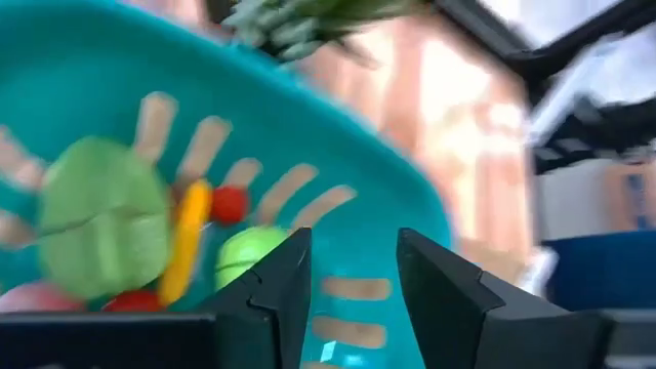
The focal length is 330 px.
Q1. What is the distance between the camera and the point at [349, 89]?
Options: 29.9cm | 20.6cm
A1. 29.9cm

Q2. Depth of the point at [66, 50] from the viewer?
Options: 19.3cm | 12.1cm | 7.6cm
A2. 12.1cm

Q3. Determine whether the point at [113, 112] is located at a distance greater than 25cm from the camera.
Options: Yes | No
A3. No

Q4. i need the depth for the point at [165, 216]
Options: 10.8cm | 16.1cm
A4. 16.1cm

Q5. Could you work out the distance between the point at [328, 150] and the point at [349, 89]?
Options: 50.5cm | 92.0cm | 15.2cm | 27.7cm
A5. 15.2cm

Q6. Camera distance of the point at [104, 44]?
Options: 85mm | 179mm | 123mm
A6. 123mm

